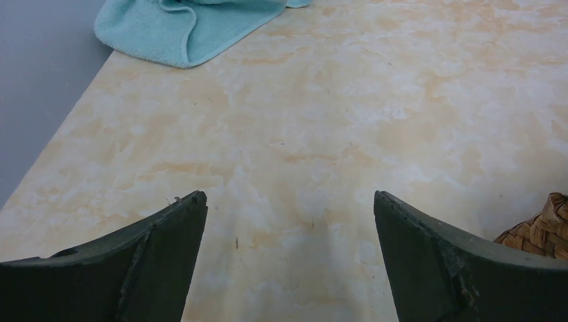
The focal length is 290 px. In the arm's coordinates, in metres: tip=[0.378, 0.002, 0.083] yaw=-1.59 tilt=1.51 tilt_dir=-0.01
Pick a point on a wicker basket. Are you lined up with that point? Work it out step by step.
Wicker basket: at (537, 236)
Spot straight below the gripper: (298, 245)
Gap right in the picture ≈ 0.124 m
Gap up in the picture ≈ -0.019 m, after correcting for the viewing angle (in raw pixels, the point is above the landing spot)
Picture right, in the arm's axes = (cos(yaw), sin(yaw)) = (cos(-1.59), sin(-1.59)) = (-0.019, -1.000)
Picture up, in the arm's axes = (-sin(yaw), cos(yaw)) = (1.000, -0.019)
Move = gap right × picture right + gap up × picture up = 0.124 × (-0.019, -1.000) + (-0.019) × (1.000, -0.019) = (-0.021, -0.124) m
Target = tip + move = (0.378, 0.002) + (-0.021, -0.124) = (0.357, -0.122) m
Distance to move = √((-0.021)² + (-0.124)²) = 0.126 m
Lined up (within 0.02 m)? 0.126 ≥ 0.02, so no
